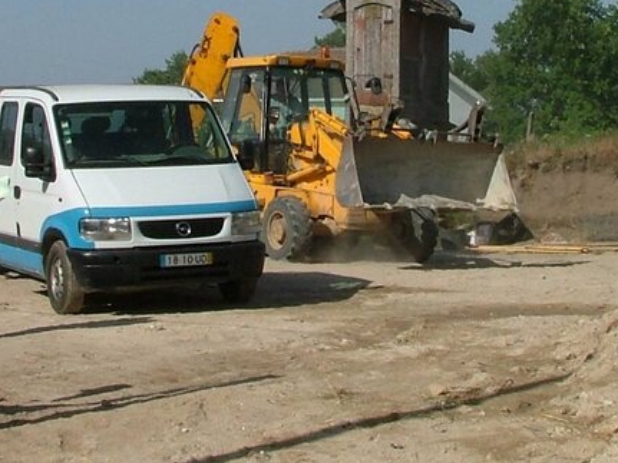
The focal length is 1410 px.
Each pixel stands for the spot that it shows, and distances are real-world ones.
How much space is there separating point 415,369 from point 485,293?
17.4ft

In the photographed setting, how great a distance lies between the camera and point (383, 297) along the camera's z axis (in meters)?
15.2

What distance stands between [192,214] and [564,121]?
43.6 metres

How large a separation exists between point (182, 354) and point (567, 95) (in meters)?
46.4

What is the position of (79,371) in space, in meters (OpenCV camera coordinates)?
(-1.66, 1.01, 10.38)

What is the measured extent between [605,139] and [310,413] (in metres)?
23.0

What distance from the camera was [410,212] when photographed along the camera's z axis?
18520 millimetres

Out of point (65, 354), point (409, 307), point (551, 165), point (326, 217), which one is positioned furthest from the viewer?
point (551, 165)

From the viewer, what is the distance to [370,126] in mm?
20146

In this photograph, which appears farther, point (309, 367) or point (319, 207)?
point (319, 207)

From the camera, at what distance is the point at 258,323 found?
12.9 meters

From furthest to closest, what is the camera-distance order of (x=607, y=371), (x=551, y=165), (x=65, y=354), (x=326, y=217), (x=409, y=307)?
(x=551, y=165)
(x=326, y=217)
(x=409, y=307)
(x=65, y=354)
(x=607, y=371)

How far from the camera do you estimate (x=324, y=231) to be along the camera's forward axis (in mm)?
18781

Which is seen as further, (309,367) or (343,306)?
(343,306)

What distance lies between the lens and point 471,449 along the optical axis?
783 cm

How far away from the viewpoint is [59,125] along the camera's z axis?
14.0 metres

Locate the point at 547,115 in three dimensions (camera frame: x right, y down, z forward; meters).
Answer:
(9.84, -4.79, 57.54)

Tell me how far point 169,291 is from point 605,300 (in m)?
4.72

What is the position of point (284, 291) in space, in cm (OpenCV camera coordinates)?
(-27, 67, 1570)

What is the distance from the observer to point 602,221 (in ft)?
91.9

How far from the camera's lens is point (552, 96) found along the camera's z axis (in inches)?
2255

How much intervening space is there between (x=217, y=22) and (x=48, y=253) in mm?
7339

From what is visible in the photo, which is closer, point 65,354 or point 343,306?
point 65,354
